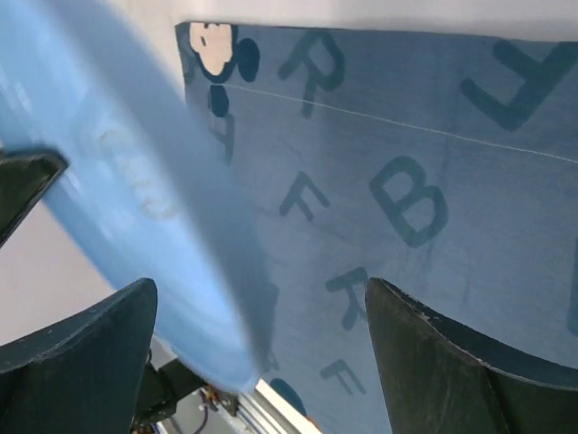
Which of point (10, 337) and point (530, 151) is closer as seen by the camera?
point (530, 151)

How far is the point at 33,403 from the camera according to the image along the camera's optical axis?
2.64 inches

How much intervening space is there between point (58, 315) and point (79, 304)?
44 millimetres

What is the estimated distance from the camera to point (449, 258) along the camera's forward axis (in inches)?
10.25

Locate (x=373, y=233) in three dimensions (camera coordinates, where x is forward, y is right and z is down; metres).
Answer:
(0.300, 0.061, 0.012)

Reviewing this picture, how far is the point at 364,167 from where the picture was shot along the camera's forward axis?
0.941ft

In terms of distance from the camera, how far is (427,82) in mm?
234

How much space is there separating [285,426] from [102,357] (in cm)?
50.2

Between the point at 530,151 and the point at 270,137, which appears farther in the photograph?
the point at 270,137

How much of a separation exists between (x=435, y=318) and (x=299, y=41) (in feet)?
0.79

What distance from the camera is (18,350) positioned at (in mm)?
80

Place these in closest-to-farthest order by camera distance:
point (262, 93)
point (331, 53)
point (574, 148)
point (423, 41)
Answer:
point (574, 148), point (423, 41), point (331, 53), point (262, 93)

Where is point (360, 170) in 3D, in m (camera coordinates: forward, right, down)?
(0.290, 0.049, -0.032)

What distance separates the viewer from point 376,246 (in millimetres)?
302

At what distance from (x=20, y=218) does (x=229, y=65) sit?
8.35 inches

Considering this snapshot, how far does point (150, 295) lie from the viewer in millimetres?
135

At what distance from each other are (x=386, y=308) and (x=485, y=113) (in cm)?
14.0

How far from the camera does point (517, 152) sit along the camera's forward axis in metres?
0.21

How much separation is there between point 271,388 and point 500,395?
48.8cm

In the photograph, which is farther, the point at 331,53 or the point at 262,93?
the point at 262,93

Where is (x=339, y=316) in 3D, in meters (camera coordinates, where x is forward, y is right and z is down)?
(0.361, 0.043, 0.086)

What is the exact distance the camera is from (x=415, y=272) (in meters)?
0.28

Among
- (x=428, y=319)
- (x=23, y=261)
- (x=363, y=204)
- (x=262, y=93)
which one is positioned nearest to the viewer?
(x=428, y=319)
